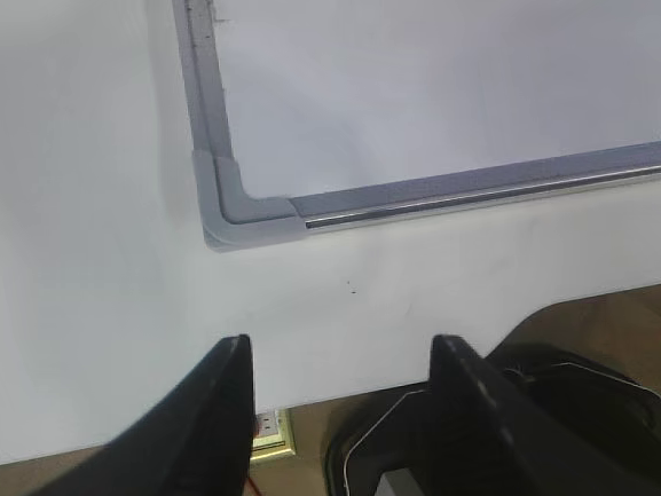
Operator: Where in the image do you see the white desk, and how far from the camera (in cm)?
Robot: [69, 203], 26cm
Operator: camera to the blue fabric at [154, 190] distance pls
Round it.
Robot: I can't find the blue fabric in this picture.
